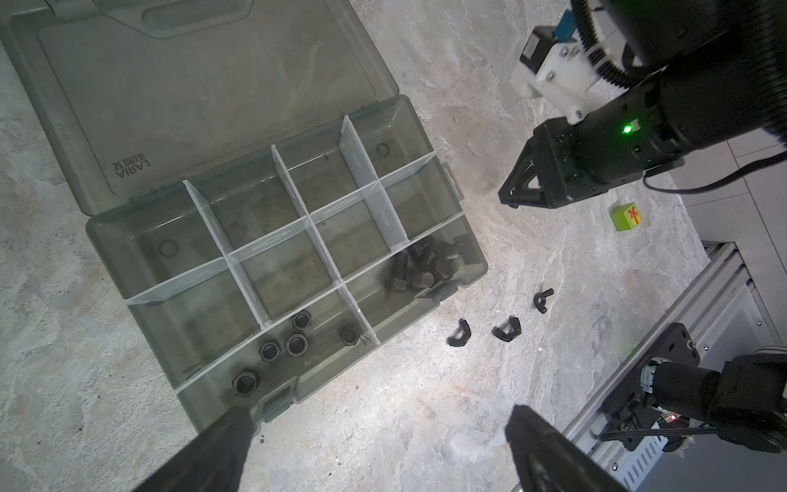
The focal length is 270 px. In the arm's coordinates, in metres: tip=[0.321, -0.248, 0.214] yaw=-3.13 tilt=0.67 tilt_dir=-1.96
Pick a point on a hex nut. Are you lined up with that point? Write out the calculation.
Hex nut: pixel (244, 383)
Going straight down, the gripper lands at: (326, 337)
Offset right in the picture ≈ -0.074 m
Offset up in the picture ≈ -0.035 m
Picture right, in the arm's axes = (cos(yaw), sin(yaw)) = (cos(-3.13), sin(-3.13)) = (-1.000, -0.012)
Picture up, in the arm's axes = (-sin(yaw), cos(yaw)) = (0.012, -1.000)
Move = offset right · picture right + offset up · picture up = -0.074 · (-1.000, -0.012) + (-0.035) · (0.012, -1.000) = (0.074, 0.036) m
Target = tip + move = (0.321, -0.248) + (0.074, 0.036) = (0.395, -0.212) m
Length of the move = √(0.074² + 0.036²) = 0.082 m
Lined up (within 0.02 m)? 0.082 ≥ 0.02, so no
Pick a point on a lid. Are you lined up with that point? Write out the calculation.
Lid: pixel (165, 86)
Going straight down, the gripper lands at: (326, 337)
Offset right in the picture ≈ -0.157 m
Offset up in the picture ≈ 0.229 m
Picture right, in the arm's axes = (cos(yaw), sin(yaw)) = (cos(-3.13), sin(-3.13)) = (-1.000, -0.012)
Picture up, in the arm's axes = (-sin(yaw), cos(yaw)) = (0.012, -1.000)
Move = offset right · picture right + offset up · picture up = -0.157 · (-1.000, -0.012) + 0.229 · (0.012, -1.000) = (0.160, -0.227) m
Target = tip + move = (0.321, -0.248) + (0.160, -0.227) = (0.481, -0.475) m
Length of the move = √(0.160² + (-0.227)²) = 0.278 m
Lined up (within 0.02 m)? 0.278 ≥ 0.02, so no
